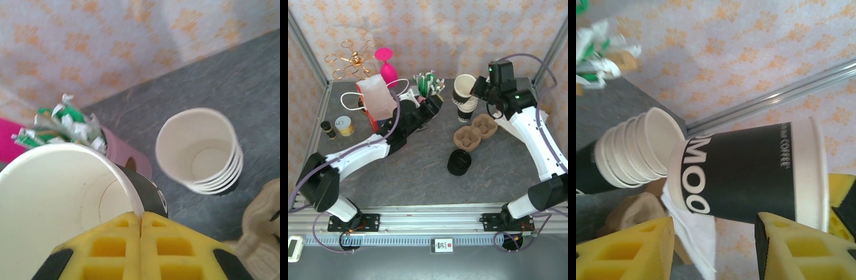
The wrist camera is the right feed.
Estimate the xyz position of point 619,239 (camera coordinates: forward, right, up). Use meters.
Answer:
(0.071, -0.030, -0.031)

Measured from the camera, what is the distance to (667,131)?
1.017ft

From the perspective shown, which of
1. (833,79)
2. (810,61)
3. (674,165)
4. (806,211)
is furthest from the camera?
(833,79)

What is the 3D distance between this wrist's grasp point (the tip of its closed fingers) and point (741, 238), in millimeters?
623

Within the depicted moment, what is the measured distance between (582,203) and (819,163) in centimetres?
35.2

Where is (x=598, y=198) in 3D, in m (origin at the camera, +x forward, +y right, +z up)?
(0.377, -0.196, -0.097)

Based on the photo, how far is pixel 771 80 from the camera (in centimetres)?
68.2

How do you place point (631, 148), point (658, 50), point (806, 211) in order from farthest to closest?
point (658, 50)
point (631, 148)
point (806, 211)

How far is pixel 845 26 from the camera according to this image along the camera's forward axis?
543 mm

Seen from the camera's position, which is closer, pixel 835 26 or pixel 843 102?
pixel 835 26

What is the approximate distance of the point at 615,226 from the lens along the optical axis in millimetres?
312

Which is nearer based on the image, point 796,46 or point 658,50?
point 658,50

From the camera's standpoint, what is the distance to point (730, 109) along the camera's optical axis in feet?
2.550

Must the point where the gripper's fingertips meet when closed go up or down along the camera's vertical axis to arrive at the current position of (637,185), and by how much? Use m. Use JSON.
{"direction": "down", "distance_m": 0.026}

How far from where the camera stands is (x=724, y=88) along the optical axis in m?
0.681

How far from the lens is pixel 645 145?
0.256 metres

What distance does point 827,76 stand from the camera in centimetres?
67.7

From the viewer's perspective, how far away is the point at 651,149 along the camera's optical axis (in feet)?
0.839

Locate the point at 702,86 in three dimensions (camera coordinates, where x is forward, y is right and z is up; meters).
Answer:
(0.659, -0.038, 0.153)

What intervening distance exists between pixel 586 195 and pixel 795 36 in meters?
0.551

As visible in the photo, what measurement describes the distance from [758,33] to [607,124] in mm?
385

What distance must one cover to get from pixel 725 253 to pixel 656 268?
0.670 meters

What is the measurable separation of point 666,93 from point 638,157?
42.3cm

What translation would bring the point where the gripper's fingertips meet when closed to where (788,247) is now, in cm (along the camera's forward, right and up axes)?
(-2.7, 2.1, 0.4)

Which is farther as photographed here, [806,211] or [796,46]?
[796,46]

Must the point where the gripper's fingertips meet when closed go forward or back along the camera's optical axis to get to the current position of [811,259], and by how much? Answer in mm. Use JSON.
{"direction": "back", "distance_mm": 35}

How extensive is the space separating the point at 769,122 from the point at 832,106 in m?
0.186
